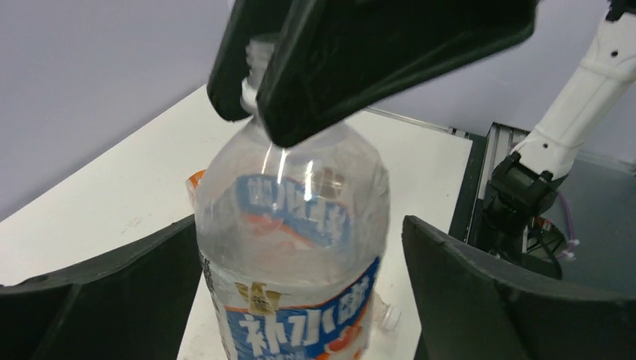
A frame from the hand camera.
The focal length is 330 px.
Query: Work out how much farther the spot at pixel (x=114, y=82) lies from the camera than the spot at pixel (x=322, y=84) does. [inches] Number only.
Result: 23.3
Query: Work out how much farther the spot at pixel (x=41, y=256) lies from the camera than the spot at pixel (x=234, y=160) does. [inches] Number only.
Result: 16.4
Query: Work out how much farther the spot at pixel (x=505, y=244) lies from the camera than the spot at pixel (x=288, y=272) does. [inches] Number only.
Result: 16.9
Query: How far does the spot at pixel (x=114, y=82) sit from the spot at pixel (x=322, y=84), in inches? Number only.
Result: 29.6
